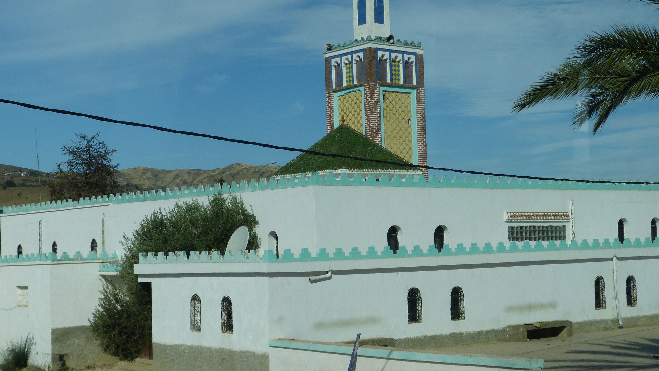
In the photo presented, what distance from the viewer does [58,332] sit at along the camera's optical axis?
2762cm

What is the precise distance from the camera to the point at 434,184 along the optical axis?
25207mm

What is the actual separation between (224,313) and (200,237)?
17.6 feet

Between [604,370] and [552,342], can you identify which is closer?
[604,370]

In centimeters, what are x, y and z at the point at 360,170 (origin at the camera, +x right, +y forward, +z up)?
(103, 2737, 50)

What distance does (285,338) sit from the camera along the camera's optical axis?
19094 millimetres

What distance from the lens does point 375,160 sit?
26.6 meters

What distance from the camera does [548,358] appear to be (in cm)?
1955

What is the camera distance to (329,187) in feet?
75.9

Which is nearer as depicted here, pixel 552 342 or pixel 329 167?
pixel 552 342

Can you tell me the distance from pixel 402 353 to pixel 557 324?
9.90m

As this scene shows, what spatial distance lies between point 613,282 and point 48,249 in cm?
2369

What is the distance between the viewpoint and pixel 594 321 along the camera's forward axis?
83.7ft

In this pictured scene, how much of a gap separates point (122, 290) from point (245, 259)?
34.4ft

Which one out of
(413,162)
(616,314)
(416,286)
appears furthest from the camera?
(413,162)

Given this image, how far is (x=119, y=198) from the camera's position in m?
31.3

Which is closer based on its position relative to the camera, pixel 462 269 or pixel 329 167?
pixel 462 269

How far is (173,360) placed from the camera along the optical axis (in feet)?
71.4

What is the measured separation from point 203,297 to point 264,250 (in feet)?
7.09

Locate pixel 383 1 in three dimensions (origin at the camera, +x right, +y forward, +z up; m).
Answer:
(2.51, 38.15, 8.61)

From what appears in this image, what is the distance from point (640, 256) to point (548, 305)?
4.34 metres

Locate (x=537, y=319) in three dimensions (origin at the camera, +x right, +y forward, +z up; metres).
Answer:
(6.17, 24.48, -3.95)

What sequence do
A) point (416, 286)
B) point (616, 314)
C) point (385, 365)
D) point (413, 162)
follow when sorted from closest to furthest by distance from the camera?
point (385, 365) < point (416, 286) < point (616, 314) < point (413, 162)
